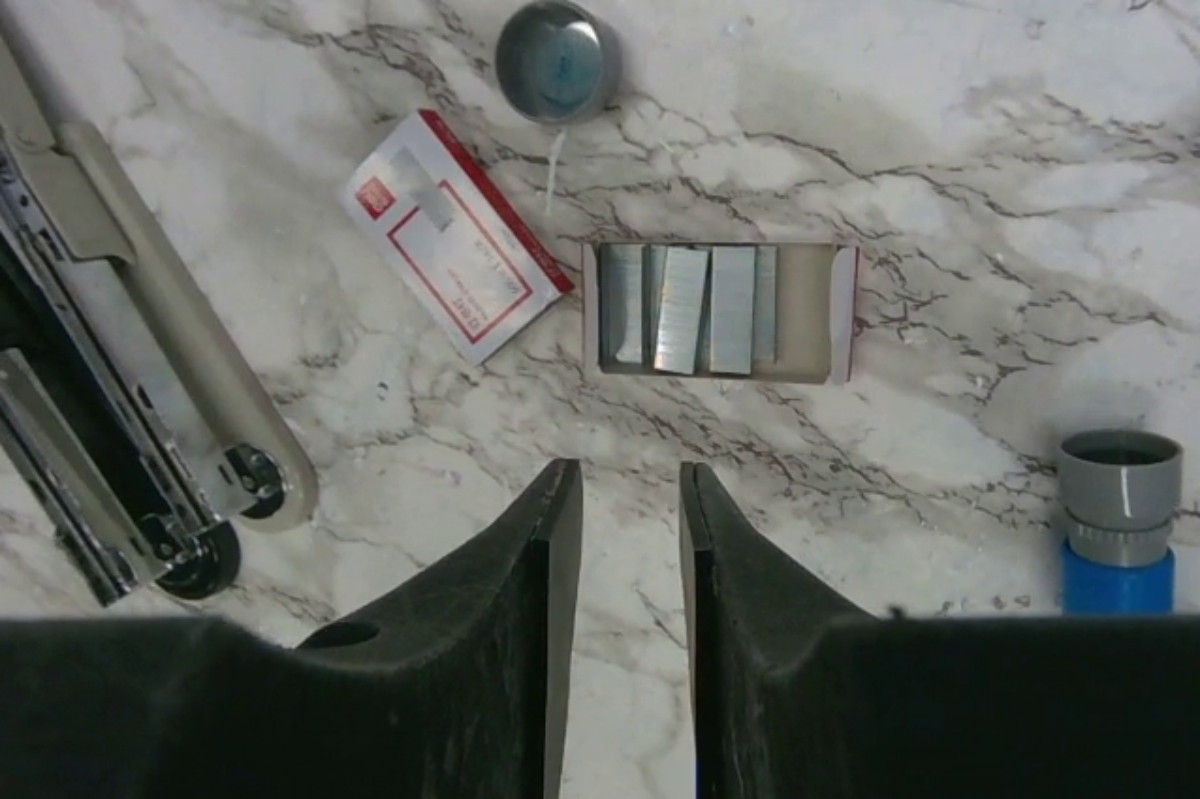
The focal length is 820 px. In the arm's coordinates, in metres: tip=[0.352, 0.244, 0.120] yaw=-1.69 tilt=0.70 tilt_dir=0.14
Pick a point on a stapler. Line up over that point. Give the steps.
Stapler: pixel (12, 237)
Going straight down, the gripper lands at: (714, 375)
Offset right in the picture ≈ -0.226 m
Offset up in the picture ≈ 0.040 m
Picture right, in the arm's axes = (cos(yaw), sin(yaw)) = (cos(-1.69), sin(-1.69)) = (-0.119, -0.993)
Picture up, in the arm's axes = (-sin(yaw), cos(yaw)) = (0.993, -0.119)
Move = offset right × picture right + offset up × picture up = -0.226 × (-0.119, -0.993) + 0.040 × (0.993, -0.119) = (0.067, 0.220) m
Goal = tip + move = (0.352, 0.244) + (0.067, 0.220) = (0.419, 0.464) m
Length of the move = √(0.067² + 0.220²) = 0.230 m
Lined up before moving (within 0.02 m)? 0.230 ≥ 0.02, so no
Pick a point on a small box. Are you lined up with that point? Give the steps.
Small box: pixel (789, 279)
Going straight down, the gripper lands at: (714, 375)
Offset right in the picture ≈ 0.021 m
Offset up in the picture ≈ 0.028 m
Picture right, in the arm's axes = (cos(yaw), sin(yaw)) = (cos(-1.69), sin(-1.69)) = (-0.119, -0.993)
Picture up, in the arm's axes = (-sin(yaw), cos(yaw)) = (0.993, -0.119)
Move = offset right × picture right + offset up × picture up = 0.021 × (-0.119, -0.993) + 0.028 × (0.993, -0.119) = (0.025, -0.024) m
Goal = tip + move = (0.352, 0.244) + (0.025, -0.024) = (0.377, 0.220) m
Length of the move = √(0.025² + (-0.024)²) = 0.035 m
Lined up (within 0.02 m)? 0.035 ≥ 0.02, so no
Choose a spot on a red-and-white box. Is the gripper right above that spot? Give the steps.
Red-and-white box: pixel (456, 241)
Going straight down, the gripper lands at: (714, 375)
Offset right in the picture ≈ -0.077 m
Offset up in the picture ≈ 0.038 m
Picture right, in the arm's axes = (cos(yaw), sin(yaw)) = (cos(-1.69), sin(-1.69)) = (-0.119, -0.993)
Picture up, in the arm's axes = (-sin(yaw), cos(yaw)) = (0.993, -0.119)
Move = offset right × picture right + offset up × picture up = -0.077 × (-0.119, -0.993) + 0.038 × (0.993, -0.119) = (0.047, 0.072) m
Goal = tip + move = (0.352, 0.244) + (0.047, 0.072) = (0.399, 0.316) m
Length of the move = √(0.047² + 0.072²) = 0.086 m
Lined up (within 0.02 m)? 0.086 ≥ 0.02, so no
